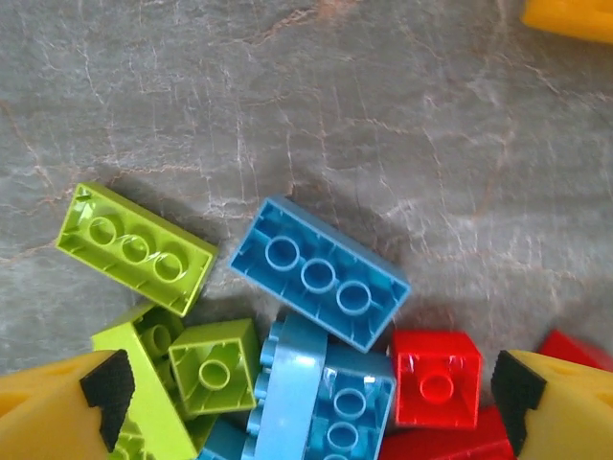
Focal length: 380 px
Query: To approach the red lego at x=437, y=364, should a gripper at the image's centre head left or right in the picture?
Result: right
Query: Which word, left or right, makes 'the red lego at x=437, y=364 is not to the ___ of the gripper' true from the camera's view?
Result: left
